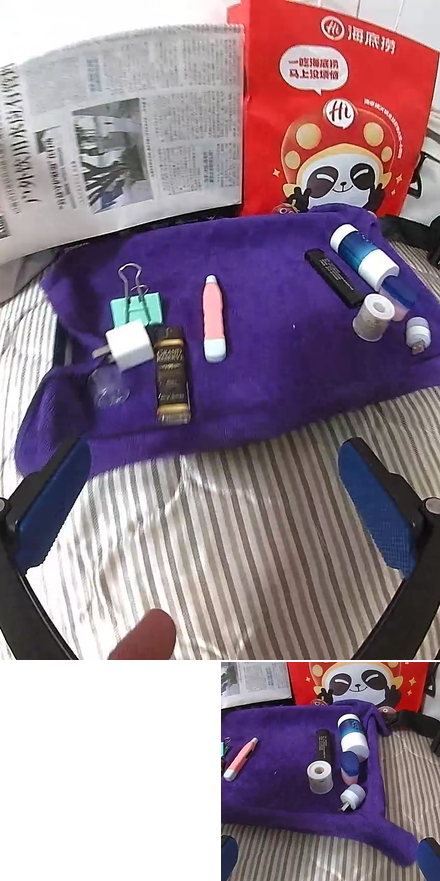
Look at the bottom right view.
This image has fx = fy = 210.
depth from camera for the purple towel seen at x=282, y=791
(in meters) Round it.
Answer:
Roughly 0.27 m.
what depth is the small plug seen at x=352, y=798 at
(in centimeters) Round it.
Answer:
Approximately 23 cm.
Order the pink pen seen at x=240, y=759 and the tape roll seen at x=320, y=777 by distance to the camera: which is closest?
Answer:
Should be the tape roll.
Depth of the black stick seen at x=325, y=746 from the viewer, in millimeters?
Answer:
About 305 mm.
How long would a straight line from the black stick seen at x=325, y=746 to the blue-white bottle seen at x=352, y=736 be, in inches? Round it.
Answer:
It comes to 2 in.
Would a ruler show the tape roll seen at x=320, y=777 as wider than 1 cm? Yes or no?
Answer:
Yes.
